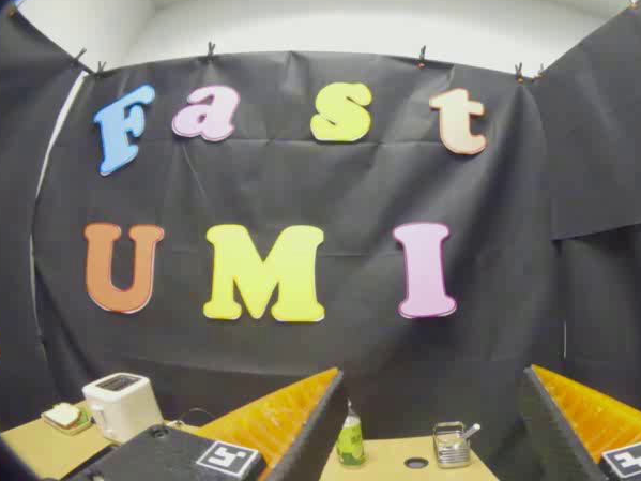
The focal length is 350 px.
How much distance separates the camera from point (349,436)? In camera coordinates, point (349,436) has a depth of 25.1 in.
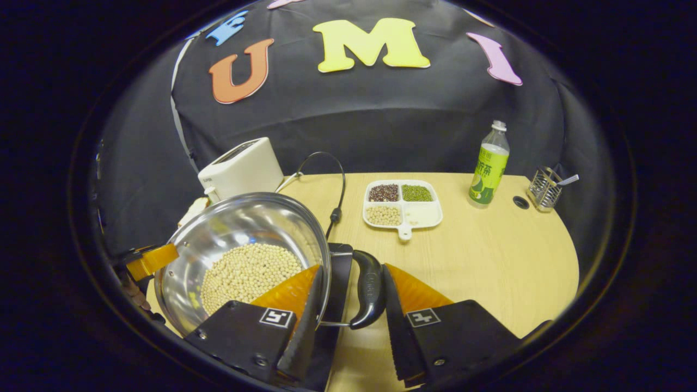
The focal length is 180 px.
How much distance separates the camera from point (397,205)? In camera coordinates, point (397,205) has a depth of 13.6 in.
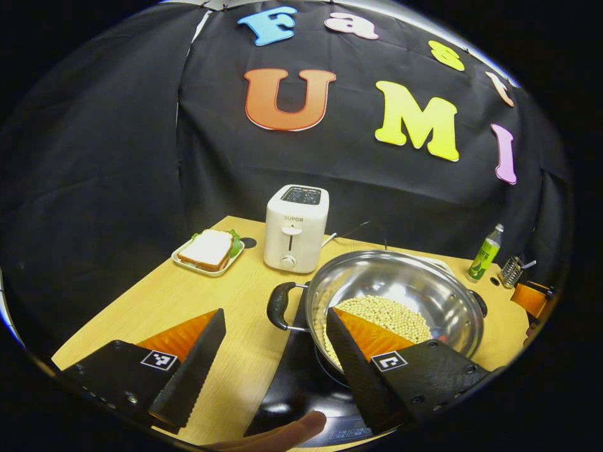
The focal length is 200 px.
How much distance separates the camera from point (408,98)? In camera coordinates, point (408,98) has a depth of 19.7 in.
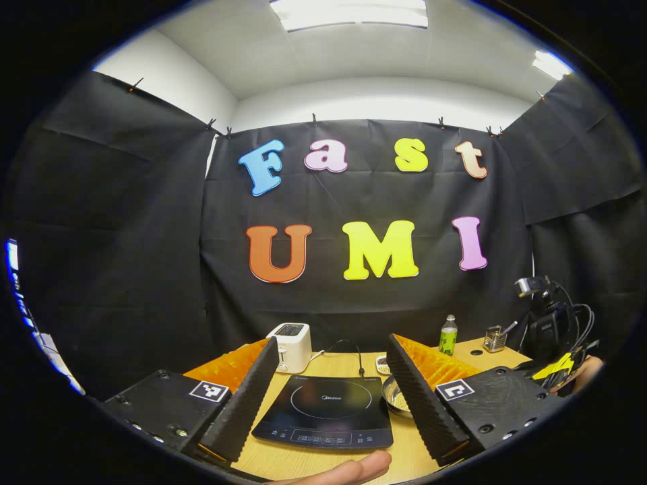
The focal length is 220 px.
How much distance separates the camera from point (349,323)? In camera coordinates, point (349,323) has a depth of 35.3 in.
